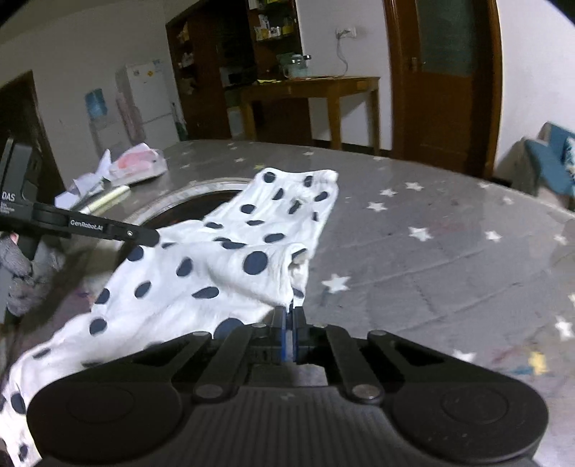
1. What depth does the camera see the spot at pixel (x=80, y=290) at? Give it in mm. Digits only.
265
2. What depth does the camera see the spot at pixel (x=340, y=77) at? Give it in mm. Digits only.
1444
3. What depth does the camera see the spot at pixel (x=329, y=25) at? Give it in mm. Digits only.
1615
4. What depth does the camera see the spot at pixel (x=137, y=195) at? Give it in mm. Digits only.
483
